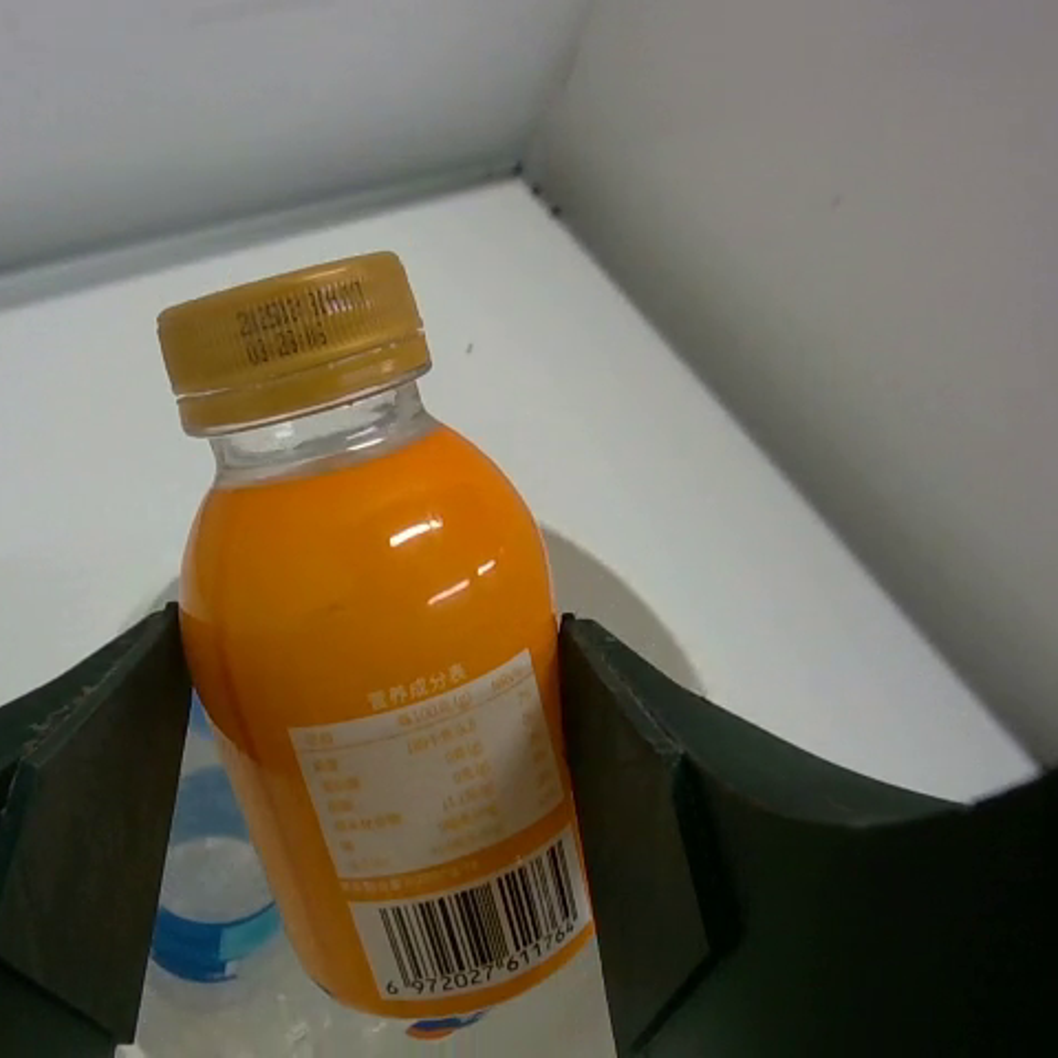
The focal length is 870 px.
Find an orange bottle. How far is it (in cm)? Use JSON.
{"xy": [364, 684], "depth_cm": 11.8}
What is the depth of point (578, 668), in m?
0.128
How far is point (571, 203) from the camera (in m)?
0.837
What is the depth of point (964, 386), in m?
0.621
